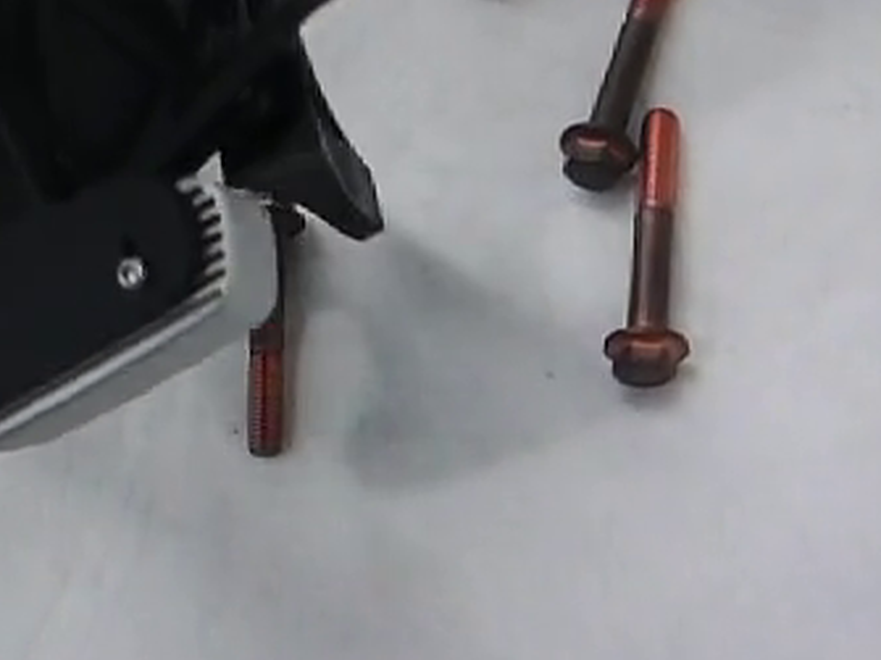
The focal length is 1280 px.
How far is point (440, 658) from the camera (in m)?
0.293
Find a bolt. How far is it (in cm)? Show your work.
Location: (642, 351)
Edges: (646, 122), (646, 387)
Size in pixels = 387 − 122 = 265 px
Real size ≈ 6.1 cm
Depth = focal length × real size / size in pixels = 1280 × 6.1 / 265 = 29.5 cm
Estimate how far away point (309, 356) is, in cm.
31.4
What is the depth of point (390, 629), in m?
0.299
